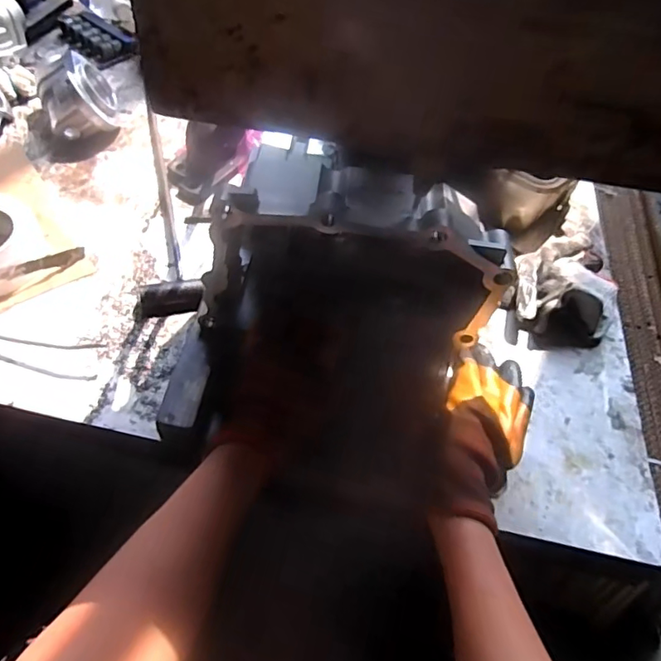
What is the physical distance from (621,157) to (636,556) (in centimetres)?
39.5

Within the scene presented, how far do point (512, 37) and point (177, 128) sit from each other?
0.668m

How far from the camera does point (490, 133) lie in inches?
9.78

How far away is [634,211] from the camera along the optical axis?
84.8 cm

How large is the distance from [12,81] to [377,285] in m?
0.672

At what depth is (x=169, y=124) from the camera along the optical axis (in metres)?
0.772

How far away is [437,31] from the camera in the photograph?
0.207 meters

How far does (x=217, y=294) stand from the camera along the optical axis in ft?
1.477

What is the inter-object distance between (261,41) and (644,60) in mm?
150

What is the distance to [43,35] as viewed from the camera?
0.885m

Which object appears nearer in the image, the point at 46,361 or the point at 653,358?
the point at 46,361

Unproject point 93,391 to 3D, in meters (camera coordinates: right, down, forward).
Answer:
(-0.234, 0.059, 0.524)

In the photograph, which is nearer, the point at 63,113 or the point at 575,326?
the point at 575,326

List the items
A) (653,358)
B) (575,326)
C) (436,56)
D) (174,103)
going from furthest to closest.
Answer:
(653,358) → (575,326) → (174,103) → (436,56)

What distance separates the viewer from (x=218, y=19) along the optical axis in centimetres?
20.6

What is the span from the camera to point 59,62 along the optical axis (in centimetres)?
69.6

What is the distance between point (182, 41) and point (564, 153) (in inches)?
7.10

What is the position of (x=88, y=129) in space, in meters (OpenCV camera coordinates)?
(-0.336, -0.279, 0.710)

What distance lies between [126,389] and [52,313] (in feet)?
0.431

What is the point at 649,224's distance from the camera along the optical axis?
0.838m

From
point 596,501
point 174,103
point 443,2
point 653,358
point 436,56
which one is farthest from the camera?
point 653,358

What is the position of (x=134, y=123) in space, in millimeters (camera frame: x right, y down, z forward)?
(-294, -311, 770)

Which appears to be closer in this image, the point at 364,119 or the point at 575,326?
the point at 364,119
